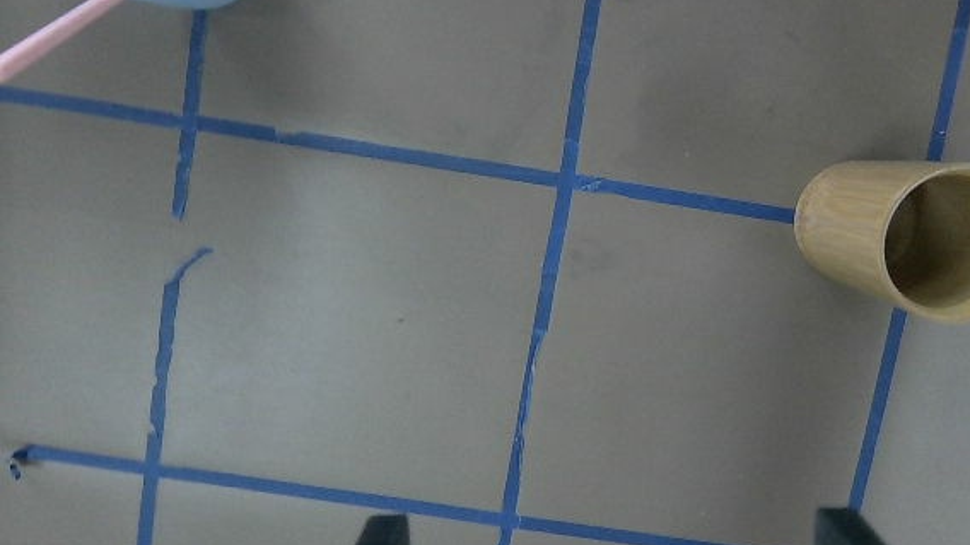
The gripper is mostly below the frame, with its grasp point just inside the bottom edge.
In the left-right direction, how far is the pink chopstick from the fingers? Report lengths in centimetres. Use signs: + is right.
-22.7

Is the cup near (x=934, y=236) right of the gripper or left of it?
right

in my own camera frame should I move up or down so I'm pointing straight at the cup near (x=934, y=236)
up

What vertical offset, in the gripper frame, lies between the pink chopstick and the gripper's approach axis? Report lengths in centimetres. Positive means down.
-13.8

